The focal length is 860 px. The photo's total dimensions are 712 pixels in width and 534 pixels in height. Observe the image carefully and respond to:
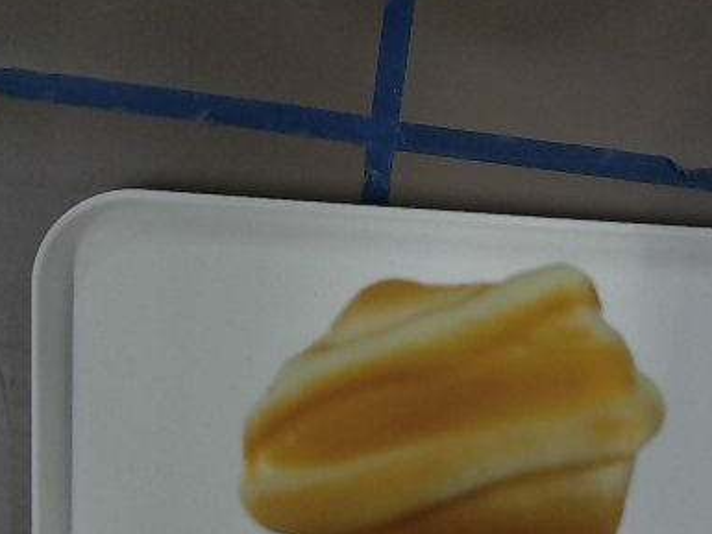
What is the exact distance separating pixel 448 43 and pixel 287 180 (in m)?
0.073

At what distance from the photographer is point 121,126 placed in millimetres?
301

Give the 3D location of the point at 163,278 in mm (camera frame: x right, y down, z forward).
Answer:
(-67, 4, 306)

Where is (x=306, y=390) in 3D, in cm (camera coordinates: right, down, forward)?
(-0.7, 1.7, 12.0)

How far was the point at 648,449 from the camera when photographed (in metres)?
0.319

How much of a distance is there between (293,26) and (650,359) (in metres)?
0.175

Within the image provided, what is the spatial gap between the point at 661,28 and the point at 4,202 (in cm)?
23.6

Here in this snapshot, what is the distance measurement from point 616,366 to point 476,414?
23 millimetres

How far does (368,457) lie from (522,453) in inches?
0.80

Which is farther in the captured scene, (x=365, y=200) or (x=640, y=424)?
(x=365, y=200)

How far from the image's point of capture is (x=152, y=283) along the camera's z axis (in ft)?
1.004

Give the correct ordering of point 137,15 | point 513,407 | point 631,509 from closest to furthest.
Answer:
point 513,407 < point 137,15 < point 631,509

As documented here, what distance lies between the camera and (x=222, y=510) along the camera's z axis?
0.317 meters

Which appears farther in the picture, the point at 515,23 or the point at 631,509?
the point at 631,509

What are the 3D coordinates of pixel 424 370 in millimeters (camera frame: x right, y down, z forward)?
(9, 14, 117)

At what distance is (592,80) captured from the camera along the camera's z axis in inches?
11.93

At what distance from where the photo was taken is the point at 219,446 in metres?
0.314

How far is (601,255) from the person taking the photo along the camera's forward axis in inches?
12.04

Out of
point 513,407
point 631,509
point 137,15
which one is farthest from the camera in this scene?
point 631,509

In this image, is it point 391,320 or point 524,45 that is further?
point 524,45

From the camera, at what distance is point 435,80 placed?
11.88 inches

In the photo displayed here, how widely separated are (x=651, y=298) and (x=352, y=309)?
203 mm

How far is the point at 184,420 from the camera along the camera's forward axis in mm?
313
